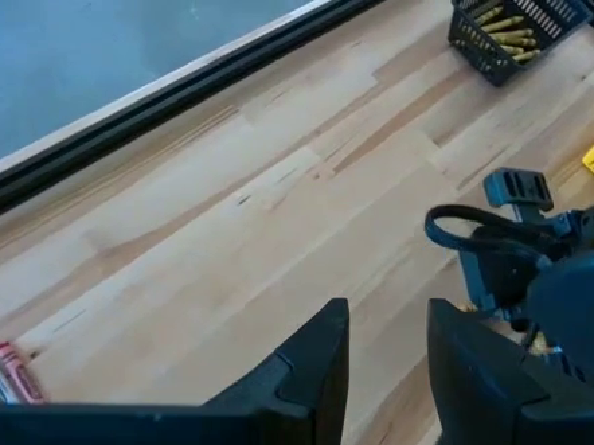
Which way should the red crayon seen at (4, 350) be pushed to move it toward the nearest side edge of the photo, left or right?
Left
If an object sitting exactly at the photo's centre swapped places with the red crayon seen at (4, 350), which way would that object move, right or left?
Left
